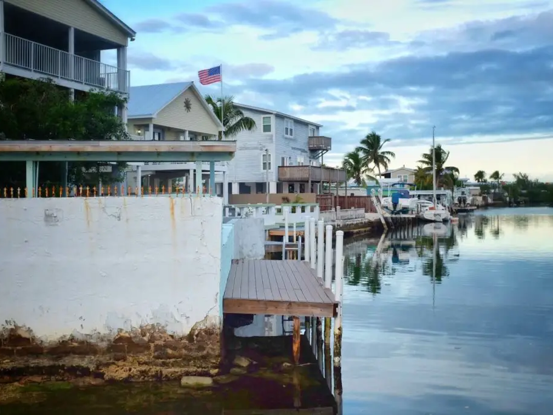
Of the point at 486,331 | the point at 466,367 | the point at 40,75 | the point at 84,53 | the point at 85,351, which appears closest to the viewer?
the point at 85,351

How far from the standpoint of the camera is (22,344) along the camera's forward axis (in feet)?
34.8

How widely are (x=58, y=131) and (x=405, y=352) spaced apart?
11547mm

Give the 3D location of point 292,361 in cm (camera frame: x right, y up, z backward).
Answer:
(35, -326, -1275)

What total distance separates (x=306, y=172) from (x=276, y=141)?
12.8 feet

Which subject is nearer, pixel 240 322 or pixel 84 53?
pixel 240 322

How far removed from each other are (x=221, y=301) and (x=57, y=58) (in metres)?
16.1

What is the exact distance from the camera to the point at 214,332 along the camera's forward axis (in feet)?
35.0

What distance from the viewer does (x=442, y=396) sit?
11.7 meters

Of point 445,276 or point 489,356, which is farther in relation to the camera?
point 445,276

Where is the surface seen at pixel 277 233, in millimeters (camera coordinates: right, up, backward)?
(33, -1392, -32063)

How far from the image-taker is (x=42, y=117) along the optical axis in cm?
1777

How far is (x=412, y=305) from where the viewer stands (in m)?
21.3

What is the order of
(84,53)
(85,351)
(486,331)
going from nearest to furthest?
1. (85,351)
2. (486,331)
3. (84,53)

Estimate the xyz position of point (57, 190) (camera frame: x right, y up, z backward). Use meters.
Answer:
(-5.77, 0.45, -15.86)

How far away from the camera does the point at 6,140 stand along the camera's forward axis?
35.0 feet

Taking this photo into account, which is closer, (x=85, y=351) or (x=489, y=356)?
(x=85, y=351)

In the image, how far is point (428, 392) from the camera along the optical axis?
39.2ft

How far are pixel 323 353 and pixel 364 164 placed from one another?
6711cm

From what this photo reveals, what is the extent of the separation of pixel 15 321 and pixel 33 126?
8860mm

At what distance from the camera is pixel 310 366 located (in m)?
12.9

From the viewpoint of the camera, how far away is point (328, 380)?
1231cm

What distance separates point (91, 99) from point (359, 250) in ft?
85.9
